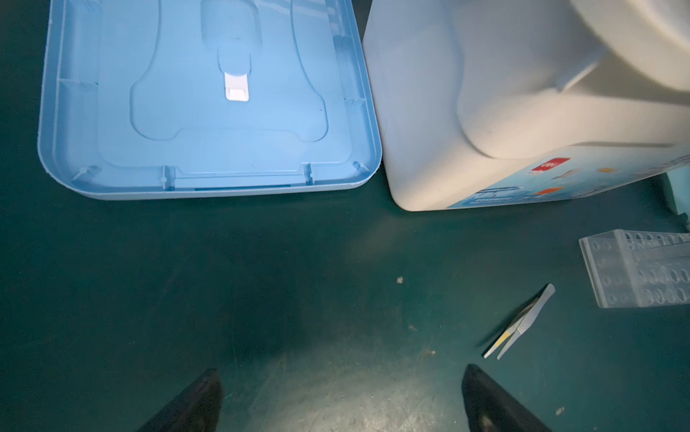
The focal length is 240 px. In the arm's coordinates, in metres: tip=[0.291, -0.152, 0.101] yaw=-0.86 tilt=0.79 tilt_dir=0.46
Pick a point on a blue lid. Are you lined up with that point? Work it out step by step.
Blue lid: at (202, 98)
Going straight down, the gripper lands at: (308, 340)
Gap right in the picture ≈ -0.095 m
Gap up in the picture ≈ 0.175 m
Picture right, in the arm's axes = (cos(yaw), sin(yaw)) = (cos(-0.86), sin(-0.86)) = (0.652, -0.758)
Picture up, in the arm's axes = (-sin(yaw), cos(yaw)) = (0.758, 0.652)
Move = gap right × picture right + gap up × picture up = -0.095 × (0.652, -0.758) + 0.175 × (0.758, 0.652) = (0.071, 0.186) m
New position = tip + move = (0.291, -0.152) + (0.071, 0.186) = (0.362, 0.034) m
Length of the move = √(0.071² + 0.186²) = 0.199 m
Lined up (within 0.02 m)? 0.199 ≥ 0.02, so no
